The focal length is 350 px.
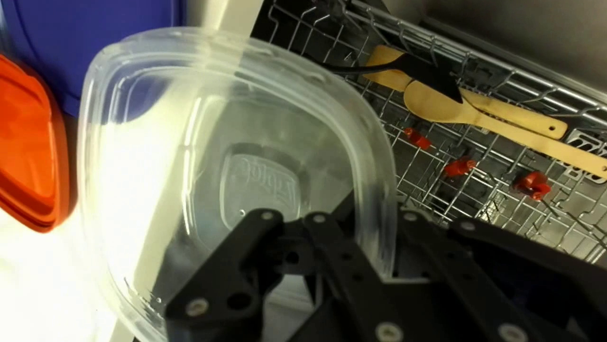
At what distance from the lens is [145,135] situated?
0.218 m

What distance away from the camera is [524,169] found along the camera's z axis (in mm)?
511

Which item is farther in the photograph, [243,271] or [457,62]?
[457,62]

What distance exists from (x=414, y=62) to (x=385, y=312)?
1.643 feet

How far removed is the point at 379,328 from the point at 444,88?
19.85 inches

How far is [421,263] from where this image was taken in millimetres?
104

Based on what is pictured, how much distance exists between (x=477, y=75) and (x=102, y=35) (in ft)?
1.220

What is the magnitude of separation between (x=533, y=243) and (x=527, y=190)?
405mm

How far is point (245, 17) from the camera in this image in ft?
0.856

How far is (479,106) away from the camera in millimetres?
515

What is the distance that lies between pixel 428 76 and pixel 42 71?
46.2 cm

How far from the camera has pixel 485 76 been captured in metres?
0.386

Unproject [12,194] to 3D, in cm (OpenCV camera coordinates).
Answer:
(-30.7, 2.4, 36.4)

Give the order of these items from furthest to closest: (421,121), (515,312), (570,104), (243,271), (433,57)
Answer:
(421,121) → (433,57) → (570,104) → (243,271) → (515,312)

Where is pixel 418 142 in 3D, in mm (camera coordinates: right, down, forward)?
(166, -43, 513)

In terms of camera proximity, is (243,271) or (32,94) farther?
(32,94)

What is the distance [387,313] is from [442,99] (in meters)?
0.503

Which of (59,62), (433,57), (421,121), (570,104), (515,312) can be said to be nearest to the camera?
(515,312)

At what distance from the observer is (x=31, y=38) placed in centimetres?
29.4

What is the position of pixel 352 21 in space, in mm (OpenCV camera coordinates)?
(65, -210, 484)

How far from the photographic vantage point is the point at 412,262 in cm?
11.0

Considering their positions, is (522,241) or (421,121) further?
(421,121)

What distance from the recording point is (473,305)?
77 millimetres
